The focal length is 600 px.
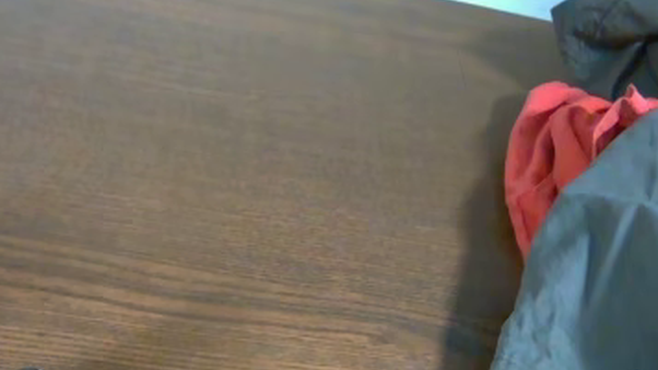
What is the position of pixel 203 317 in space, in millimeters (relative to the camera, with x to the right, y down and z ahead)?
(-57, 60, 272)

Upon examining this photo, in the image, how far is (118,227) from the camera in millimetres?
300

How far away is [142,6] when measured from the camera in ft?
1.530

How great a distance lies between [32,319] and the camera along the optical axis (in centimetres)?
25.4

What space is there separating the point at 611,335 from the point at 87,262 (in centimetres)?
24.5

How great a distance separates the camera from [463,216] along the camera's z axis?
36.3 centimetres

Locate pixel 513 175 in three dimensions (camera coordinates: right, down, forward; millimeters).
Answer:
(113, -6, 367)

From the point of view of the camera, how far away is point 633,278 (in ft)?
0.888

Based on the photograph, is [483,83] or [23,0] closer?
[23,0]

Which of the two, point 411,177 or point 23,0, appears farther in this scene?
point 23,0

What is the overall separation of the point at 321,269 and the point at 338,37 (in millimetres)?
251

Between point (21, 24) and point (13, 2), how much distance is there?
0.032 m

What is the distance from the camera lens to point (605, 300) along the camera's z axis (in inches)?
10.84

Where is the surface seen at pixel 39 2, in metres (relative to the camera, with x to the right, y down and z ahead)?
(-0.213, -0.134, 0.439)

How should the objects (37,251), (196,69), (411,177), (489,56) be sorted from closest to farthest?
(37,251), (411,177), (196,69), (489,56)

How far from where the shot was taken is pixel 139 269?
0.284 m

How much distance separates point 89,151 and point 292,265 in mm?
133

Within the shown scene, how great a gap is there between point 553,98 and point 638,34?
0.065m

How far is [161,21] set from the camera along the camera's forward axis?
456 mm

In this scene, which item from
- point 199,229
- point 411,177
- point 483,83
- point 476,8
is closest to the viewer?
point 199,229

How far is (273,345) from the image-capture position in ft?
0.883

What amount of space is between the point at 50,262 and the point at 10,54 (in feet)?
0.591

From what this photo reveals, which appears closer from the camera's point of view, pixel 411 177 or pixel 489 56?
pixel 411 177
